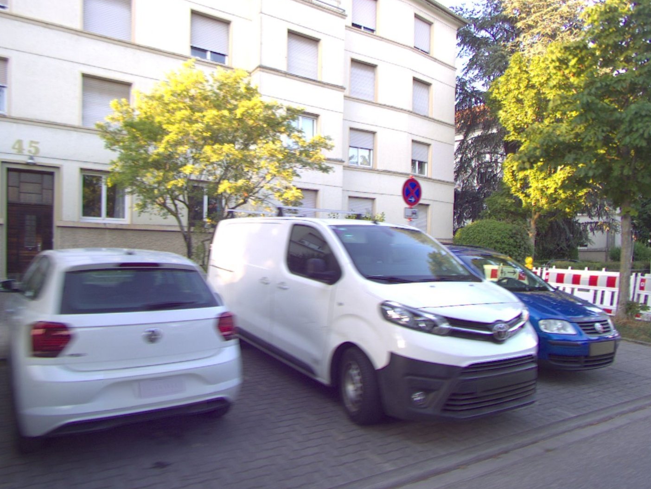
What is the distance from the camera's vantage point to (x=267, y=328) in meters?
5.32

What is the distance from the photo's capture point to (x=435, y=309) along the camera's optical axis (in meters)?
3.84

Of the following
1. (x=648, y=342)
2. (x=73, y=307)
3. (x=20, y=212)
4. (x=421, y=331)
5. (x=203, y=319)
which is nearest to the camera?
(x=73, y=307)

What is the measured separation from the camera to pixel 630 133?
8.08m

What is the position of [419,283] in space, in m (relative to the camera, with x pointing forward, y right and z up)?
(4.27, 0.85, -0.34)

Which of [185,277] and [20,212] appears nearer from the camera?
[185,277]

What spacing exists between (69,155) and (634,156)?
1496 centimetres

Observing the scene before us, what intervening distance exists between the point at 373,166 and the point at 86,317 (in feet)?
64.2

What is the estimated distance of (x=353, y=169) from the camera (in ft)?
69.1

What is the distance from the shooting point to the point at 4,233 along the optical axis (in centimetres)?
1333

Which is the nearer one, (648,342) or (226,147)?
(648,342)

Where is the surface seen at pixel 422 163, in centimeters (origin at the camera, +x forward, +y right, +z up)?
(2443, 498, 401)

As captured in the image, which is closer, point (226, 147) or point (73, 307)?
point (73, 307)

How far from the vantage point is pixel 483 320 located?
3997 millimetres

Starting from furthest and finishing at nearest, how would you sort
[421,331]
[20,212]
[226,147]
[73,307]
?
[20,212], [226,147], [421,331], [73,307]

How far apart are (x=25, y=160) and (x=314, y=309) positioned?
1304 cm

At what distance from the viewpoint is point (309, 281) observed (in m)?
4.67

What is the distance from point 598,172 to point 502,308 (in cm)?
761

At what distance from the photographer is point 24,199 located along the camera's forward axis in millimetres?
13588

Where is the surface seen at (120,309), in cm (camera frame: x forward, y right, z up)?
(321, -151, -46)

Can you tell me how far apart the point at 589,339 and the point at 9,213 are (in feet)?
49.9

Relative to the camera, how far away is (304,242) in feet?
15.8

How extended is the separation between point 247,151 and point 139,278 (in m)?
7.55
